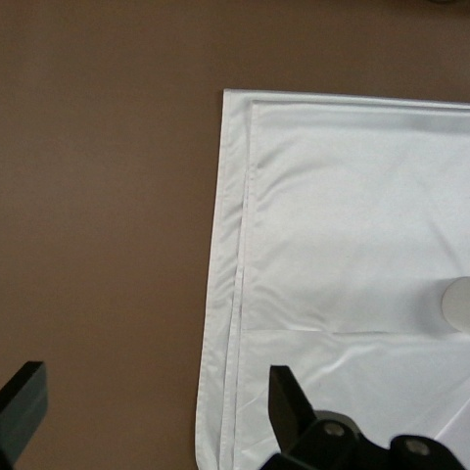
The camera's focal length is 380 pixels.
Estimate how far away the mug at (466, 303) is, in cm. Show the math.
Physical span ≈ 8.5 cm
Edge pixels: (466, 277), (466, 333)
Apparent span = 333 − 277 = 56 px
Distance = focal length × physical span / apparent span = 380 × 8.5 / 56 = 57.7 cm
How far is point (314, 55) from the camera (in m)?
0.57
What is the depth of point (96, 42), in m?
0.58
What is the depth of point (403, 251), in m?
0.59
